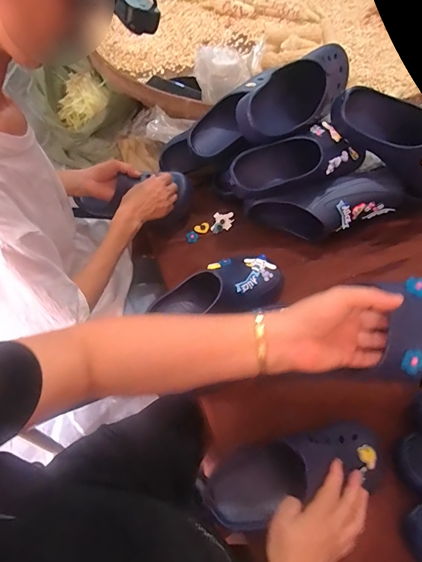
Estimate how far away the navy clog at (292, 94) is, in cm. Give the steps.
Edge pixels: (238, 126), (348, 69)
True size ~ 22.4 cm
Size in the image = sqrt((348 - 238)**2 + (126 - 69)**2) = 124 px
Focal length ~ 350 px
Depth = focal length * true size / size in the image = 350 * 22.4 / 124 = 63.2 cm
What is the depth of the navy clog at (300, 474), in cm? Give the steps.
Edge pixels: (203, 504), (378, 444)
True size ~ 25.4 cm
Size in the image = sqrt((378 - 203)**2 + (504 - 444)**2) = 185 px
Depth = focal length * true size / size in the image = 350 * 25.4 / 185 = 48.1 cm
